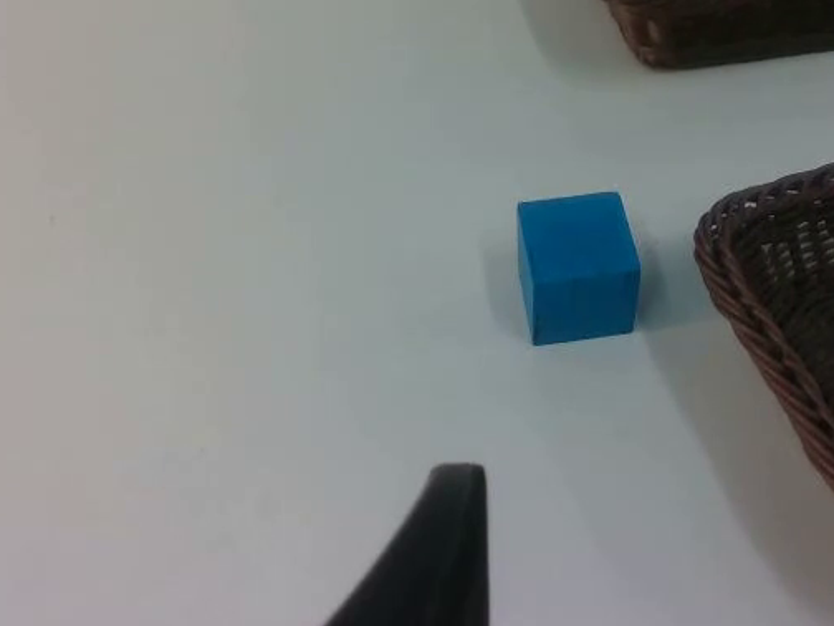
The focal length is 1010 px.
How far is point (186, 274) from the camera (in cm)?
51.2
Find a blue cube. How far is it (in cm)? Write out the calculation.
Pixel: (576, 269)
Edge pixels: (570, 196), (588, 339)
Span in the image = √((588 - 570)² + (339 - 196)²) = 144 px
Actual span ≈ 6.8 cm
Depth = focal length × actual span / span in the image = 1010 × 6.8 / 144 = 47.7 cm
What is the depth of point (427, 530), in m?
0.094
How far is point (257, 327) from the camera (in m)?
0.490
